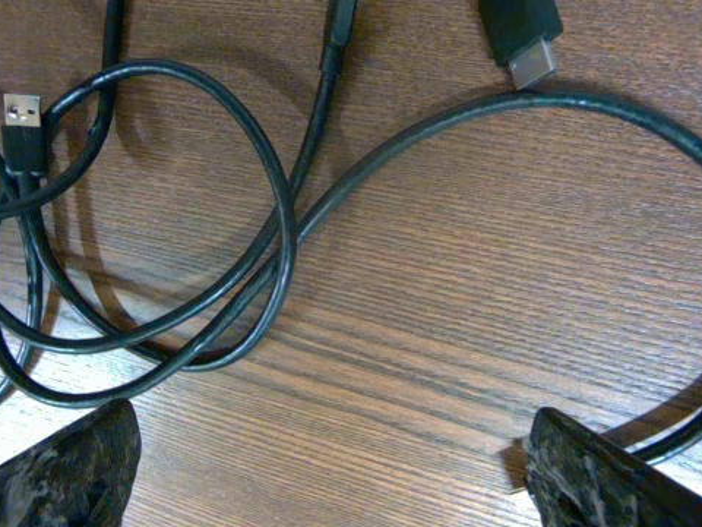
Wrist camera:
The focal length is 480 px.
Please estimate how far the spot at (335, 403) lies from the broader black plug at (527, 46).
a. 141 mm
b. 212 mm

a

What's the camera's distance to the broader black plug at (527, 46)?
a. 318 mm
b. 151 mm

b

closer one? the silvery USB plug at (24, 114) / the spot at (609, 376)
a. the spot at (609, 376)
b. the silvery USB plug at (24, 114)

a

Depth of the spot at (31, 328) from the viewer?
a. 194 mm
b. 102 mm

a

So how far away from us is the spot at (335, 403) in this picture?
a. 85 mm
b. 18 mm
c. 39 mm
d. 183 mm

d

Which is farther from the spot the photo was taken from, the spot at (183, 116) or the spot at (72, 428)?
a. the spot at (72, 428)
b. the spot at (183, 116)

b

